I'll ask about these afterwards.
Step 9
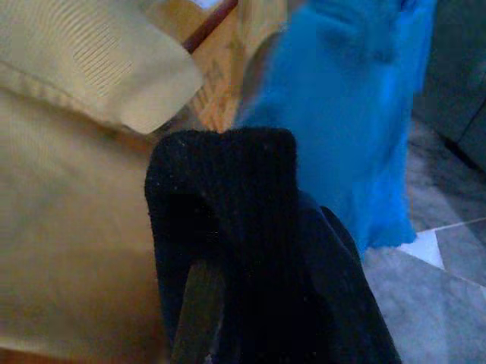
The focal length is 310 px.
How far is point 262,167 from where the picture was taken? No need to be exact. 5 cm
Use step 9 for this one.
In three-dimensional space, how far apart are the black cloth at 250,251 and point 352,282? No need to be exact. 2 cm
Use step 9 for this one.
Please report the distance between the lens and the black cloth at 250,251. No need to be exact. 6 cm
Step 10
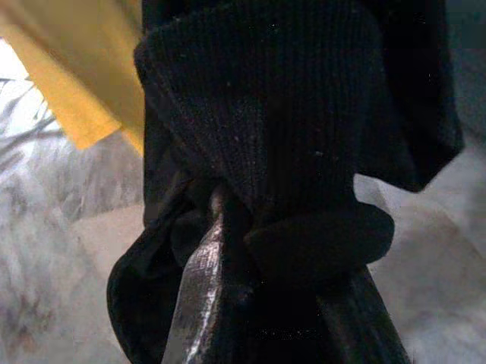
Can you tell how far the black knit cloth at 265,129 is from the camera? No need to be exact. 6 cm
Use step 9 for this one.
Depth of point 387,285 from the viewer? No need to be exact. 70 cm
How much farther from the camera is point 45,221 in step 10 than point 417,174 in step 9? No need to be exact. 14 cm
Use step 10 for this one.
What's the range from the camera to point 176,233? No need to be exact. 11 cm
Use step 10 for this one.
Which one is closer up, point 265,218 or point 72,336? point 265,218
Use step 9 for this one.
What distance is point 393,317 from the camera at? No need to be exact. 66 cm
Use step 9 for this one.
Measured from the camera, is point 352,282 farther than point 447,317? no
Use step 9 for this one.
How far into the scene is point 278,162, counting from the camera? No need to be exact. 5 cm
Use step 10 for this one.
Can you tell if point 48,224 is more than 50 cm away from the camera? yes
